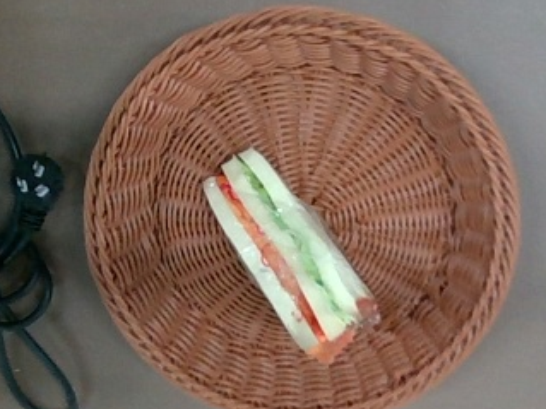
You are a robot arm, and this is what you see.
Work out how far the spot at (160, 242) is from the camera's viewpoint.
50.1 cm
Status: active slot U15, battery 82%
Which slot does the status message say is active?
Slot U15
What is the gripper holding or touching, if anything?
Nothing visible; no gripper in view
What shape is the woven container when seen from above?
It is round.
Tell me the depth offset from the sandwich at (286, 254) to the spot at (50, 392).
14.5 cm
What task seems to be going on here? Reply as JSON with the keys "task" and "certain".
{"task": "picking up a sandwich from a basket or placing it there", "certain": false}
